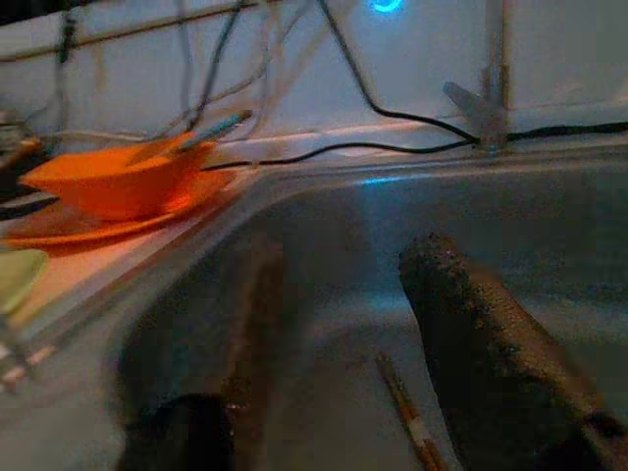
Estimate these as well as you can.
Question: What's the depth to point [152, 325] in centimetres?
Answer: 23.0 cm

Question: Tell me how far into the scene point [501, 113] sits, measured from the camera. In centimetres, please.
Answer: 37.5 cm

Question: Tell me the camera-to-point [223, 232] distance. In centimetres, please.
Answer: 33.6 cm

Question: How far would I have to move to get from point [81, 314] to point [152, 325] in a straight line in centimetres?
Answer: 3.9 cm

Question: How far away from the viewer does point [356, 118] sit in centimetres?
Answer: 48.8 cm

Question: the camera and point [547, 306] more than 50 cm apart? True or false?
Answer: False

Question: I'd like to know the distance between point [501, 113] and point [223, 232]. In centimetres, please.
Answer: 28.4 cm

